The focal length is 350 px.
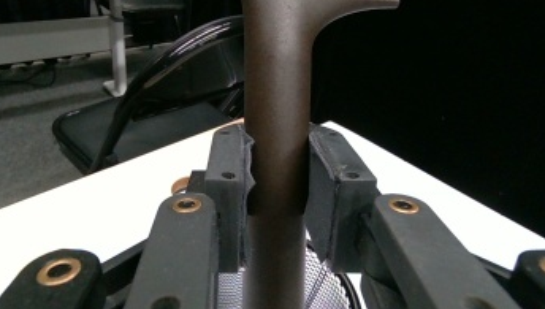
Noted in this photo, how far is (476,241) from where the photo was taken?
382mm

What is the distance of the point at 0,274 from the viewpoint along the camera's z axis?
263 mm

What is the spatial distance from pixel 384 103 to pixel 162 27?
170.2 cm

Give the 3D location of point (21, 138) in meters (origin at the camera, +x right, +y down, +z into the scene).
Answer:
(-1.015, -0.064, 1.320)

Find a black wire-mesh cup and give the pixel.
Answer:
[323, 300]

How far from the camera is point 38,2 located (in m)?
1.530

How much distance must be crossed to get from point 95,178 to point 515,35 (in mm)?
918

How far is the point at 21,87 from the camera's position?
160.7 centimetres

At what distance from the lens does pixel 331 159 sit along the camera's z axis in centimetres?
8.9

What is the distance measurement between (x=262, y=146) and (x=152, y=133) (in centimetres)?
73.8

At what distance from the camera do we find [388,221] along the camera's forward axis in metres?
0.070

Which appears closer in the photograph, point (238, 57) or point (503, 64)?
point (238, 57)

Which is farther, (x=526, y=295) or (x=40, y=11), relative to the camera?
(x=40, y=11)

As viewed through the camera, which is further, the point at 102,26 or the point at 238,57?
the point at 102,26

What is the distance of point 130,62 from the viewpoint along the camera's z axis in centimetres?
201.2

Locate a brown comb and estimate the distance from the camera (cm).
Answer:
[276,83], 9.6 cm

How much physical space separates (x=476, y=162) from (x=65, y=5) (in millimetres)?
1861

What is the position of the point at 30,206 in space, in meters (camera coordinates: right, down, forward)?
(-0.238, 0.051, 0.323)

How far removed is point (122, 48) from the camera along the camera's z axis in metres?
1.522
